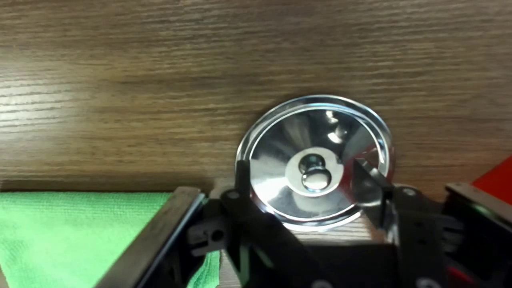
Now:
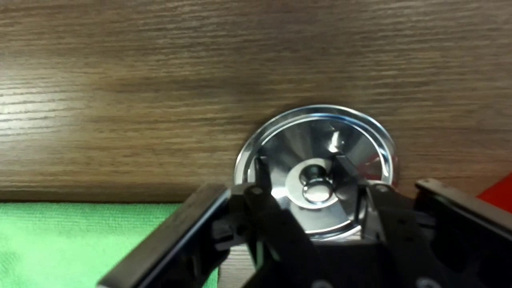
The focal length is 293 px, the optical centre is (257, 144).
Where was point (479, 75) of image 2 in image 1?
[472, 66]
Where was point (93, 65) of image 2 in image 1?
[98, 57]
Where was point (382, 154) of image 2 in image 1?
[379, 143]
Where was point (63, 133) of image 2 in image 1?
[68, 123]
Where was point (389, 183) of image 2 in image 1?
[385, 171]
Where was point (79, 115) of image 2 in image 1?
[85, 106]
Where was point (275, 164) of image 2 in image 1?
[274, 154]
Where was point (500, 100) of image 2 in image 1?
[492, 89]
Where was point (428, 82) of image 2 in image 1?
[423, 72]
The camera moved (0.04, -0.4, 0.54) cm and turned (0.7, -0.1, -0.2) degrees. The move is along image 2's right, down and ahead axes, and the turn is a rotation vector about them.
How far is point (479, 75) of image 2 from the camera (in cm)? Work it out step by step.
Match in image 1: (472, 66)
Lens distortion: small
Corrected for the turn = (472, 66) rotated by (-0.7, 0.1, 0.2) degrees = (472, 70)
Parallax in x = 472 − 479 = -7 px, too small to triangulate
Estimated depth ≈ 15.3 cm
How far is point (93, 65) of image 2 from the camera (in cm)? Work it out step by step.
Match in image 1: (98, 57)
Lens distortion: small
Corrected for the turn = (98, 57) rotated by (-0.7, 0.1, 0.2) degrees = (100, 60)
Parallax in x = 100 − 93 = 7 px, too small to triangulate
Estimated depth ≈ 15.7 cm
